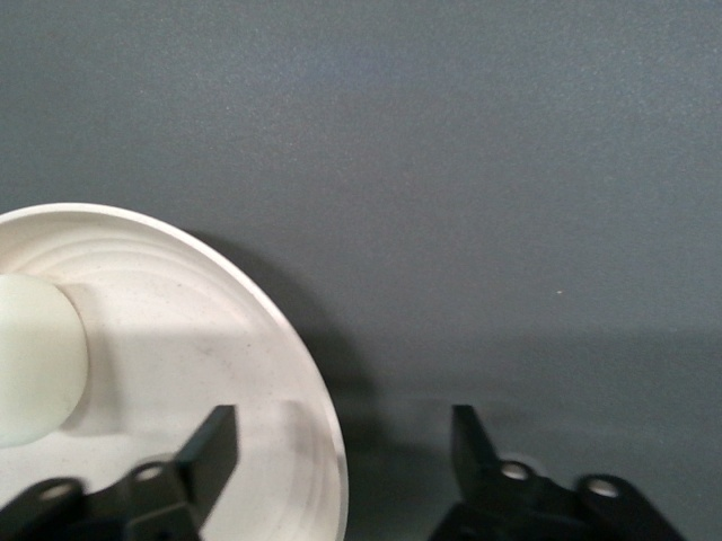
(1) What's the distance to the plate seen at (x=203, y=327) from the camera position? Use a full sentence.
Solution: Looking through the camera, the plate seen at (x=203, y=327) is about 176 millimetres away.
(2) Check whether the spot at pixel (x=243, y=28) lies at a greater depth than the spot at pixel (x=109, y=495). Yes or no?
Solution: yes
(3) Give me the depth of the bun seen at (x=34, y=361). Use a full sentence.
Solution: The bun seen at (x=34, y=361) has a depth from the camera of 158 millimetres.
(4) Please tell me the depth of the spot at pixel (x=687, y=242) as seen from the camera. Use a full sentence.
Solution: The spot at pixel (x=687, y=242) has a depth from the camera of 151 millimetres.
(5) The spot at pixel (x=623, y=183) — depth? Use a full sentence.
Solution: The range from the camera to the spot at pixel (x=623, y=183) is 151 millimetres.
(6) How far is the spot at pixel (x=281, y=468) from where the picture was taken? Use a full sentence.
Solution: The spot at pixel (x=281, y=468) lies at roughly 174 millimetres from the camera.
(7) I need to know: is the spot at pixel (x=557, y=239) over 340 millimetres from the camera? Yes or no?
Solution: no
